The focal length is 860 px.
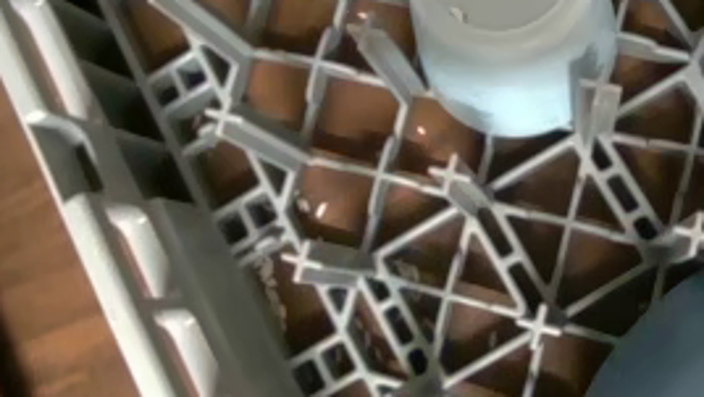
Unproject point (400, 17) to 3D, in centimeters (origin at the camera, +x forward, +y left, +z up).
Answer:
(34.7, -2.1, 7.5)

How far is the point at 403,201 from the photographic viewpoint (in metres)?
0.341

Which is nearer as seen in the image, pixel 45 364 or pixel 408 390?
pixel 408 390

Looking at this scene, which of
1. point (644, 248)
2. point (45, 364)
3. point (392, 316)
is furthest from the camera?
point (45, 364)

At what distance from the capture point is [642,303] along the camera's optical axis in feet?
1.019

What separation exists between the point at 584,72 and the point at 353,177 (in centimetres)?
12.0

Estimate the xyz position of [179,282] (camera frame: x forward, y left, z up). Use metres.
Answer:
(0.305, 0.058, -0.028)

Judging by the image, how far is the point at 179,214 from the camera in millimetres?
331

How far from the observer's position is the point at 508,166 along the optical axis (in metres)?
0.334

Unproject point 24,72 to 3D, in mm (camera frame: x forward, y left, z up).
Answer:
(290, 106, 42)

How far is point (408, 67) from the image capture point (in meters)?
0.311

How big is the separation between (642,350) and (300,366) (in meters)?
0.141

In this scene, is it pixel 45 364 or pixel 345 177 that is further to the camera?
pixel 45 364

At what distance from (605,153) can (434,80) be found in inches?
3.22

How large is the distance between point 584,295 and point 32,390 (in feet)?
0.771

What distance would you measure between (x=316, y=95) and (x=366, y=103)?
0.021 meters

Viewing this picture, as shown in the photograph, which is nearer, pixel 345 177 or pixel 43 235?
pixel 345 177

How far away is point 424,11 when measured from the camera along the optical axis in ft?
0.813

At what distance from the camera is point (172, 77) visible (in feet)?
1.203

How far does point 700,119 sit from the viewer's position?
0.309 metres

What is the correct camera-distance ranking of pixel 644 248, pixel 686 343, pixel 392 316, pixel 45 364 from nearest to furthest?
pixel 686 343 < pixel 644 248 < pixel 392 316 < pixel 45 364

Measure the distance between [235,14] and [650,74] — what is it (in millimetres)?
177

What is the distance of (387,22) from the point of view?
34.8 cm
